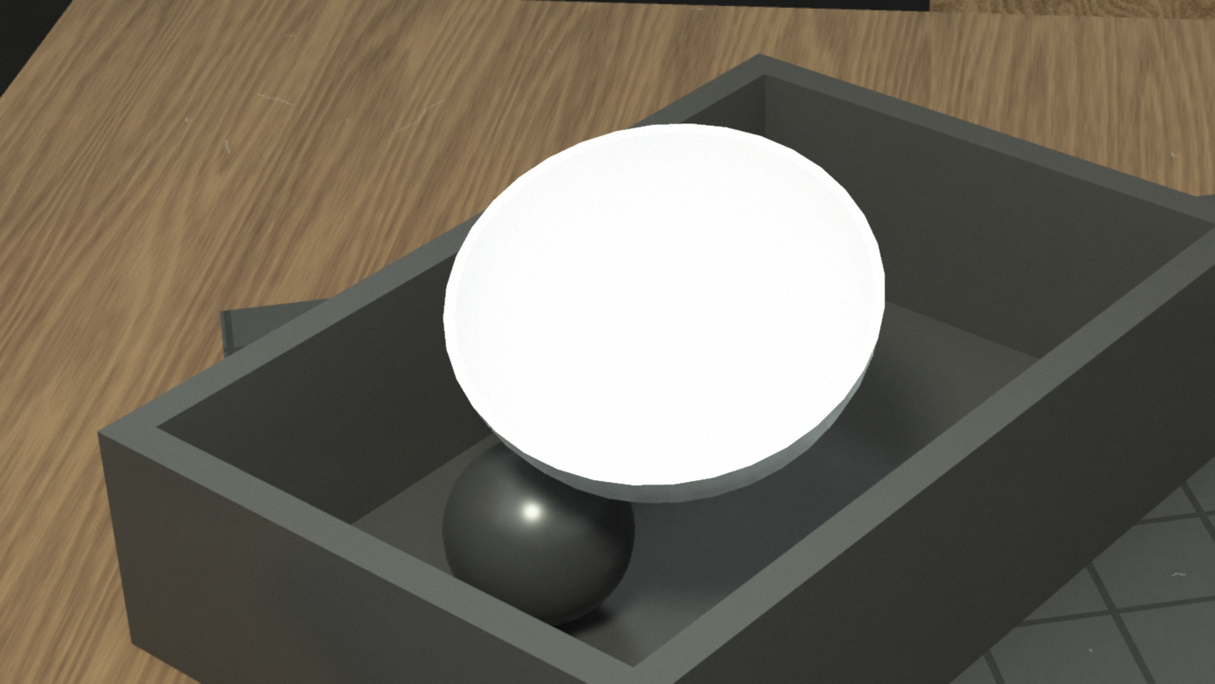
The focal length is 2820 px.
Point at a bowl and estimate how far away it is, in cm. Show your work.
Pixel: (666, 312)
Edge pixels: (444, 313), (882, 313)
Apparent size = 882 - 444 = 438 px
True size ~ 12.3 cm
Distance = focal length * true size / apparent size = 2820 * 12.3 / 438 = 79.2 cm
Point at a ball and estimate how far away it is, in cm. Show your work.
Pixel: (535, 537)
Edge pixels: (449, 497), (621, 578)
Apparent size = sqrt((621 - 449)**2 + (578 - 497)**2) = 190 px
True size ~ 5.5 cm
Distance = focal length * true size / apparent size = 2820 * 5.5 / 190 = 81.6 cm
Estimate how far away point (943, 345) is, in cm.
95.0
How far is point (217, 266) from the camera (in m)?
1.023
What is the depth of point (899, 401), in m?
0.922
